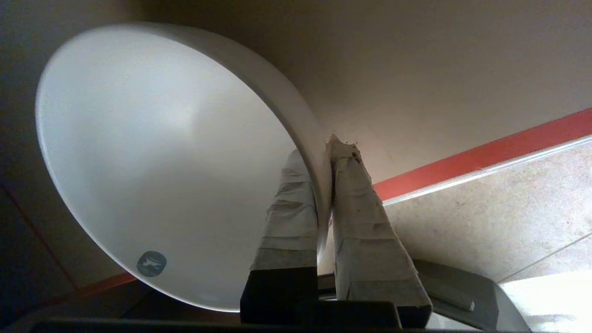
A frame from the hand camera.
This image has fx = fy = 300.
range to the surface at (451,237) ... 64.0 cm.
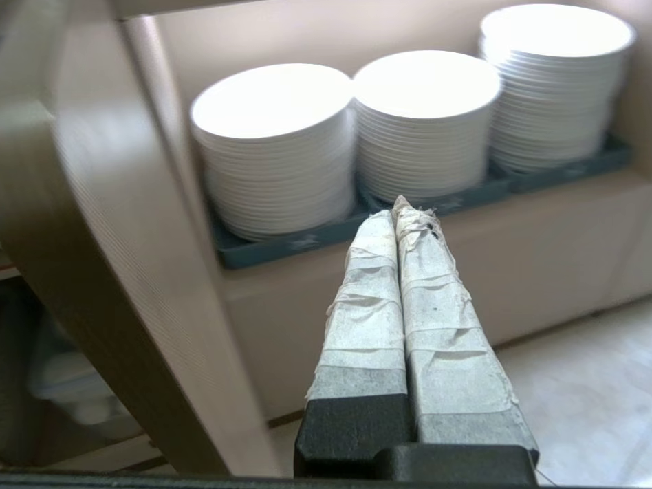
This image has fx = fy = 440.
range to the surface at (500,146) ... 81.1 cm.
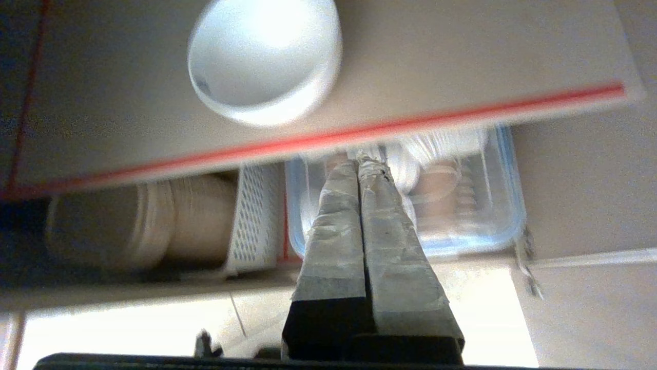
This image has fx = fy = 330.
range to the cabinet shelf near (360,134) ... 26.5 cm.
